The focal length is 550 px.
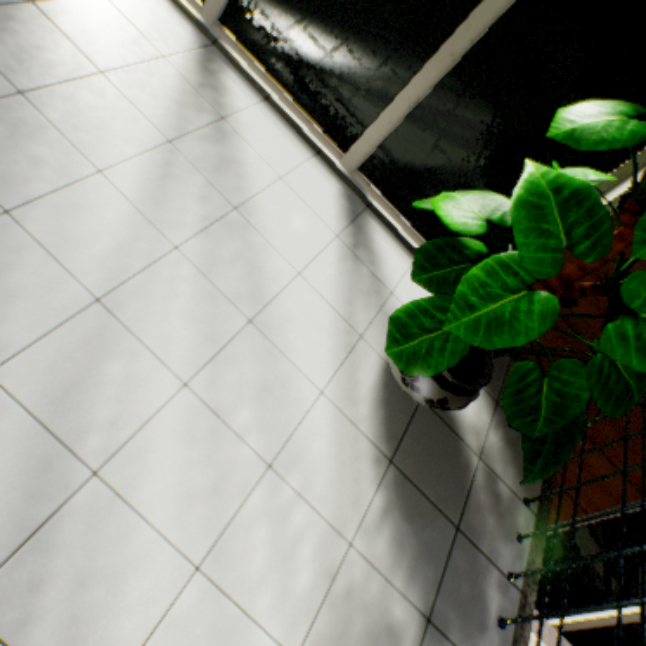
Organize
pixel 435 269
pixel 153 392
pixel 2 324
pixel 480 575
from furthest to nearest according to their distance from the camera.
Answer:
pixel 480 575 > pixel 435 269 > pixel 153 392 > pixel 2 324

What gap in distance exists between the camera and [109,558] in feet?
6.34

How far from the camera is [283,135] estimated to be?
3.64 m

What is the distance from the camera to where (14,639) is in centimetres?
170

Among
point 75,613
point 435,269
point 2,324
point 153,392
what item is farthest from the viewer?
point 435,269

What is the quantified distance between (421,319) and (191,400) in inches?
40.8

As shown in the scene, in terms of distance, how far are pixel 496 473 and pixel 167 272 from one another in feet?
7.13

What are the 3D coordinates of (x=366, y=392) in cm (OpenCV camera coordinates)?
(24, 36, 297)

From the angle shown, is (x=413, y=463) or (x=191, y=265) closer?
(x=191, y=265)

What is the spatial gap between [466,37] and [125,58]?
195 cm

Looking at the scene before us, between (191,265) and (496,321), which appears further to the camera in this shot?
(191,265)

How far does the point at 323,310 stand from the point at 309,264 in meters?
0.31

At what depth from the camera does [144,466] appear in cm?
214

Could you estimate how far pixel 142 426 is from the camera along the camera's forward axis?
7.22 ft

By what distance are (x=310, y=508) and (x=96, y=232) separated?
60.2 inches

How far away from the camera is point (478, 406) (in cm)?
348

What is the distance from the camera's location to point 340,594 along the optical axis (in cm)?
234

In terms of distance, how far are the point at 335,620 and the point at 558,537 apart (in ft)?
11.4

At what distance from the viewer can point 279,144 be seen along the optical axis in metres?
3.57

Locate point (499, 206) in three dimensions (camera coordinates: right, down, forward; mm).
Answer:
(791, -522, 2408)

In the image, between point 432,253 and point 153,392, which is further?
point 432,253

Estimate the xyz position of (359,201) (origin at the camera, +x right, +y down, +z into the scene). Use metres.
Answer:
(0.26, -0.85, 3.79)

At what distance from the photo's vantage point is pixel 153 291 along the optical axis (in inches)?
98.7
